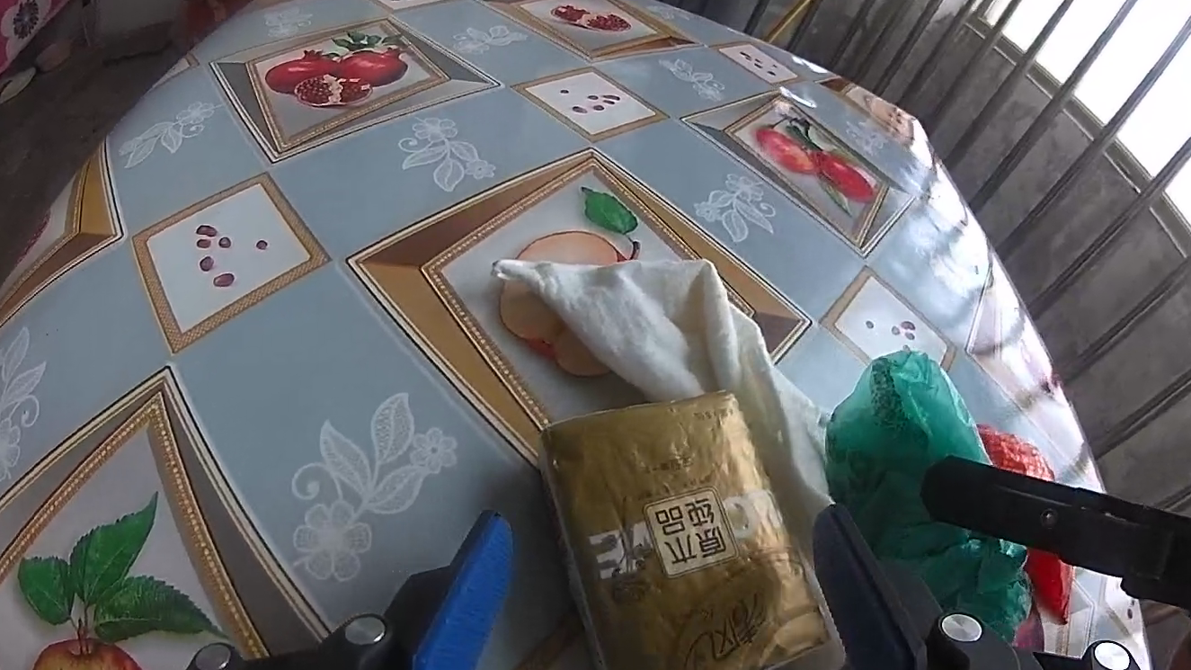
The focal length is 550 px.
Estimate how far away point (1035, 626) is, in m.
0.183
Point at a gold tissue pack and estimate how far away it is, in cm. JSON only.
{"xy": [688, 558], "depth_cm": 12.4}
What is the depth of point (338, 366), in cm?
14.9
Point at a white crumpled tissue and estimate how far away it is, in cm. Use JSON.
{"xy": [653, 324], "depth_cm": 17.6}
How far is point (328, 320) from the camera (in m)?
0.155
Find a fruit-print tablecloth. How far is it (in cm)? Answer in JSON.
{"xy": [311, 351], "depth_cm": 14.7}
